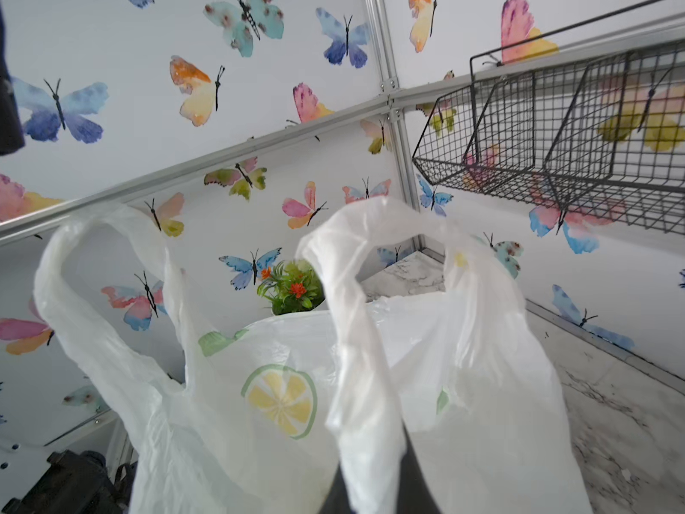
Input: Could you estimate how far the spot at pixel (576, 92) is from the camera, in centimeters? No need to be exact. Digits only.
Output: 34
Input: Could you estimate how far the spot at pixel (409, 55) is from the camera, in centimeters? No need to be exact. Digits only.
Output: 61
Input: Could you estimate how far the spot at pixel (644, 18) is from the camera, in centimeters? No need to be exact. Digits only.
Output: 27
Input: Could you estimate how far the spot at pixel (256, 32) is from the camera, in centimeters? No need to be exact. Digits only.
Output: 59
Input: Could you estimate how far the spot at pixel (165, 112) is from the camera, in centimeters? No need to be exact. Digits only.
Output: 59
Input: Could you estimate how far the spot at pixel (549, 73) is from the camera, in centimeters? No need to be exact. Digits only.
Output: 35
